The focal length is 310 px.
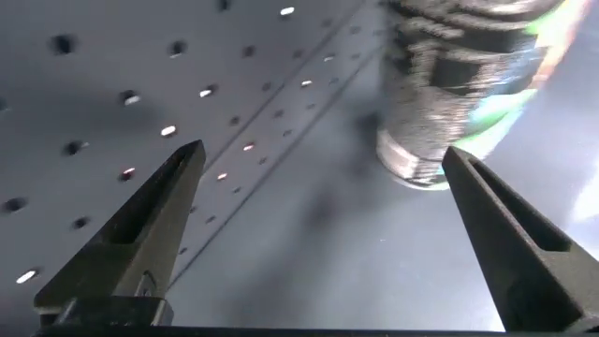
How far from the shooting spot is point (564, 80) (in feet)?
0.668

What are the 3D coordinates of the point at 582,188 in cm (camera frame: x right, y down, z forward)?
(16.0, 0.9, 17.2)

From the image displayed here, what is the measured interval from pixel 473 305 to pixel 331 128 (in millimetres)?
136

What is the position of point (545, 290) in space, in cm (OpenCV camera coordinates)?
(5.9, 2.9, 7.4)

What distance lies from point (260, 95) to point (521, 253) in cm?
12.8

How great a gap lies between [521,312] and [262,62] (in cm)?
13.6

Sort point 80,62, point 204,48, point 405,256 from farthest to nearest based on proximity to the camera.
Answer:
point 405,256, point 204,48, point 80,62

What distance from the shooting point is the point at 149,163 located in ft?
0.423

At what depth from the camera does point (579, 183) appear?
0.174 metres

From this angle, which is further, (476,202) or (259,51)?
(259,51)

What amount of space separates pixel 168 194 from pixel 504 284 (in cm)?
10.4

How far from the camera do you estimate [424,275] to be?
168 mm

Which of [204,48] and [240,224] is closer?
[204,48]

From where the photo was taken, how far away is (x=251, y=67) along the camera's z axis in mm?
142

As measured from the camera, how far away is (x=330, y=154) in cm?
21.1

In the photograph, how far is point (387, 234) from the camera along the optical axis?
0.181 meters

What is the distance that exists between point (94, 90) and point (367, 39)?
178mm

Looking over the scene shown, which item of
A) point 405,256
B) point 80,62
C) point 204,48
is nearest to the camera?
point 80,62

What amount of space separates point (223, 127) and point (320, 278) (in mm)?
101

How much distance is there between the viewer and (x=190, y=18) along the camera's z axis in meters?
0.106

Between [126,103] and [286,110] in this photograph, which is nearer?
[126,103]

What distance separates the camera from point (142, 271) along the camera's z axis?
0.077 meters

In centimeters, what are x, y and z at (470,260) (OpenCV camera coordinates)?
(9.3, 4.8, 16.7)
